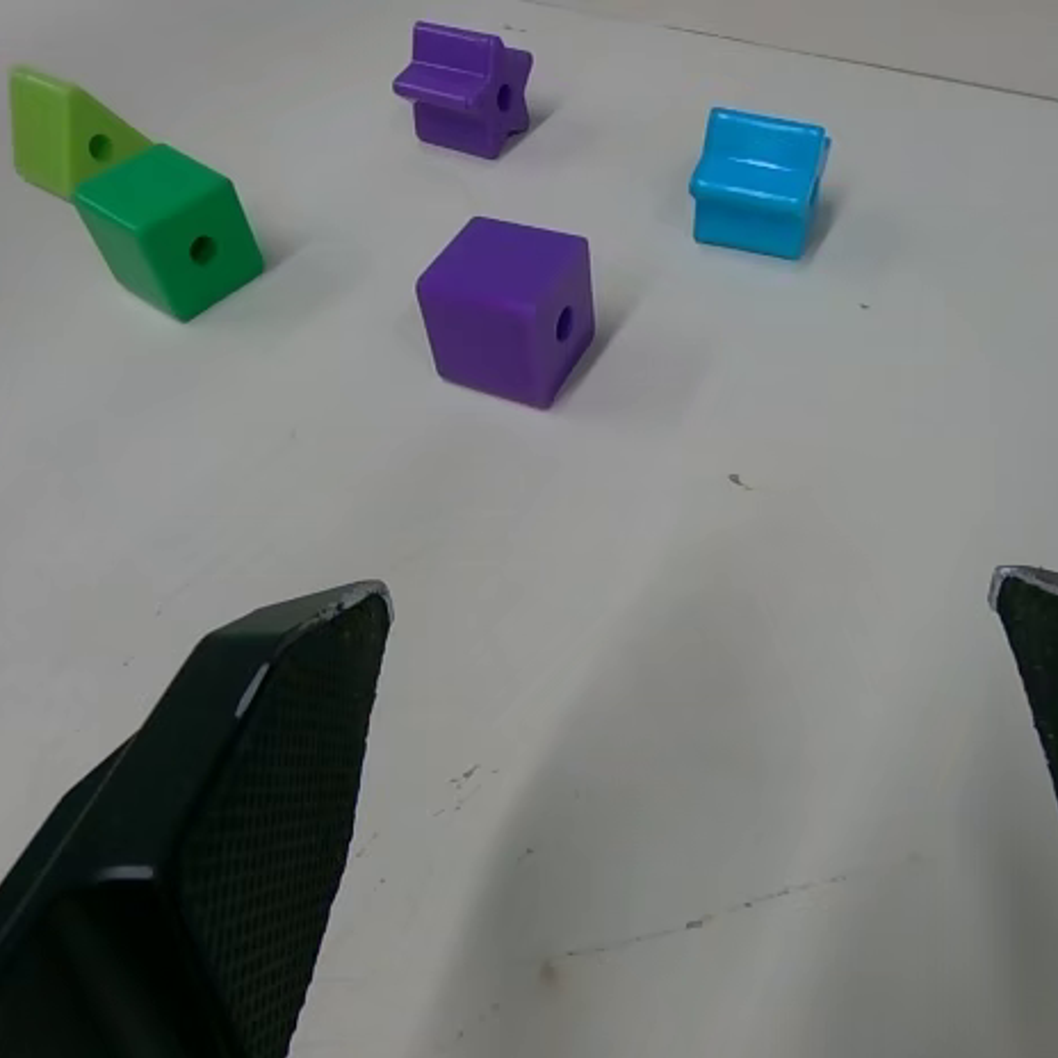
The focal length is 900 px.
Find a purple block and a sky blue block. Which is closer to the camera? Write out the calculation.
Purple block: pixel (505, 297), depth ≈ 18.7 cm
Sky blue block: pixel (758, 172), depth ≈ 22.8 cm
Comparison: 18.7 < 22.8
Answer: purple block
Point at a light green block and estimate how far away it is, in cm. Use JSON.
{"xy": [69, 137], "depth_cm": 24.6}
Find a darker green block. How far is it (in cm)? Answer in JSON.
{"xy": [165, 217], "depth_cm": 21.3}
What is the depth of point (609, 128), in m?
0.291
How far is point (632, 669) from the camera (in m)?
0.162
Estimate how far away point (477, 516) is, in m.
0.188
